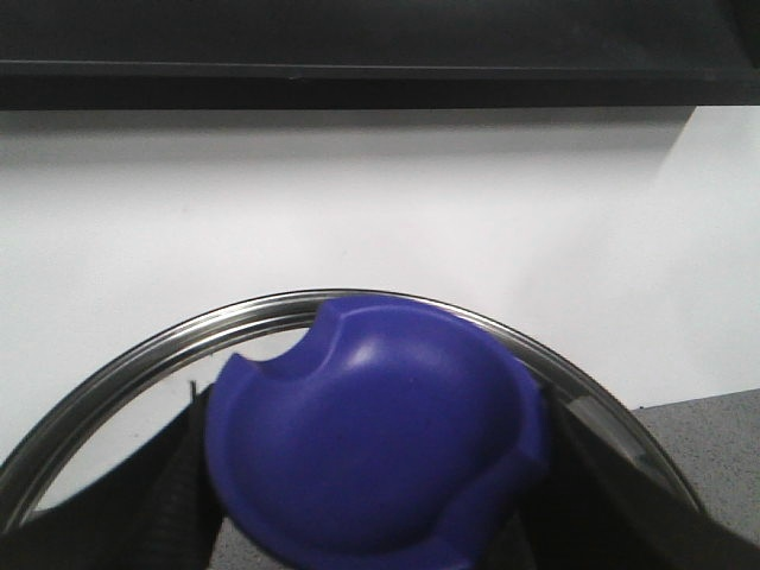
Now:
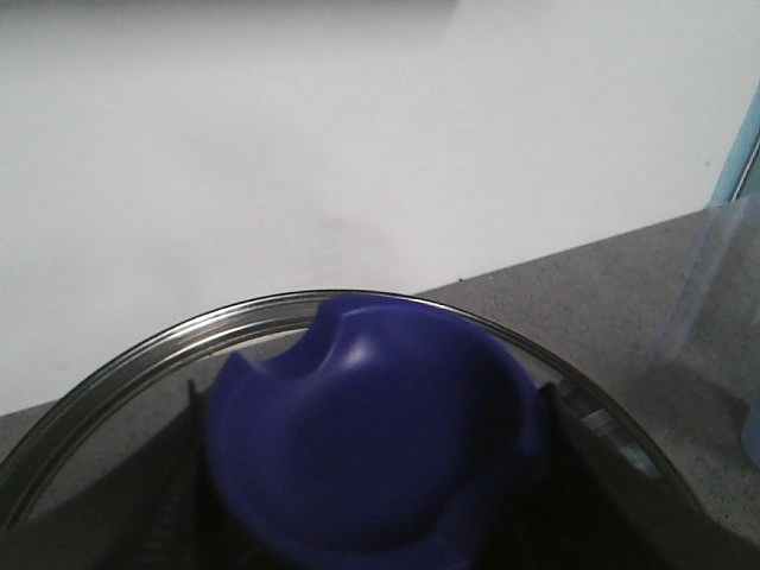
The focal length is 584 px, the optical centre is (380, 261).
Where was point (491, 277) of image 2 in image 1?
[672, 408]
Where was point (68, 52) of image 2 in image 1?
[358, 198]
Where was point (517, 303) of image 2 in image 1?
[702, 439]
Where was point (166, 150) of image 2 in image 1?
[410, 272]
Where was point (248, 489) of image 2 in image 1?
on the gripper
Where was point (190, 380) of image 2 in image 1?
moved
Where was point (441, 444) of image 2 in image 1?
moved
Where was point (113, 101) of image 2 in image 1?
[381, 234]
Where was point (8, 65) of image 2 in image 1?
[318, 206]
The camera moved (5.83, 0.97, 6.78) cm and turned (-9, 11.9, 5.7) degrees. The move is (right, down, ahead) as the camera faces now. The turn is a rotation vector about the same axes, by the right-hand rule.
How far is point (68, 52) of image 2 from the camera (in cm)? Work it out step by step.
Match in image 1: (358, 198)
Lens distortion: small
With the camera's turn undone = (358, 198) rotated by (9, -11.9, -5.7) degrees = (220, 108)
Disparity in x = 220 - 68 = 152 px
Pixels from centre = 220 - 380 = -160 px
Depth = (focal length * move right - pixels from centre * move ahead) / disparity = (584 * 5.83 - (-160) * 6.78) / 152 = (3404.72 - (-1084.8)) / 152 = 4489.52 / 152 = 29.5 cm
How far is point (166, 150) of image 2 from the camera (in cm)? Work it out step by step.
Match in image 1: (410, 272)
Lens distortion: small
With the camera's turn undone = (410, 272) rotated by (9, -11.9, -5.7) degrees = (284, 182)
Disparity in x = 284 - 166 = 118 px
Pixels from centre = 284 - 380 = -96 px
Depth = (focal length * move right - pixels from centre * move ahead) / disparity = (584 * 5.83 - (-96) * 6.78) / 118 = (3404.72 - (-650.88)) / 118 = 4055.6 / 118 = 34.4 cm
